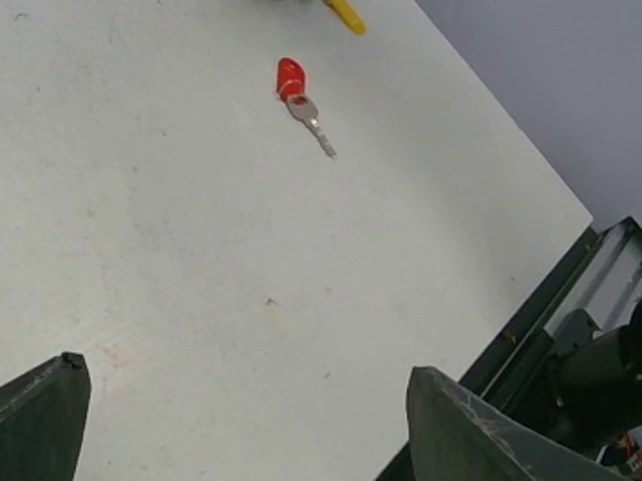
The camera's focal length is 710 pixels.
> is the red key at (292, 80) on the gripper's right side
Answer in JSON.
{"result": true}
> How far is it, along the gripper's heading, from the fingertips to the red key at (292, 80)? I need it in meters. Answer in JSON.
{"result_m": 0.350}
